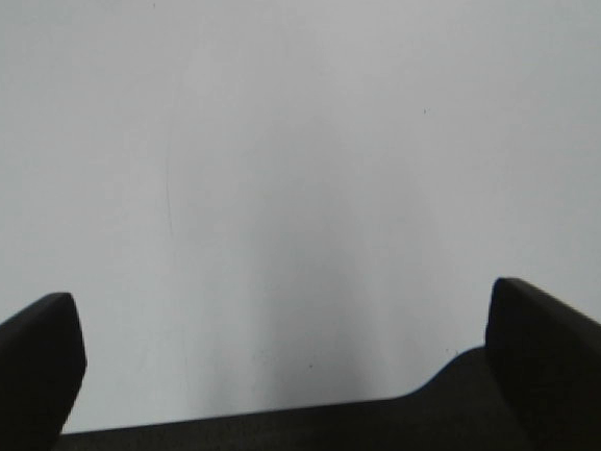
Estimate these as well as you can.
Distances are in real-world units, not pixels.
Between the spot at pixel (561,5) and the spot at pixel (301,99), the distance is 21.9 cm.
The spot at pixel (347,330) sits 31.7 cm from the camera.
The estimated depth of the spot at pixel (71,175) from the camera is 34.1 cm.
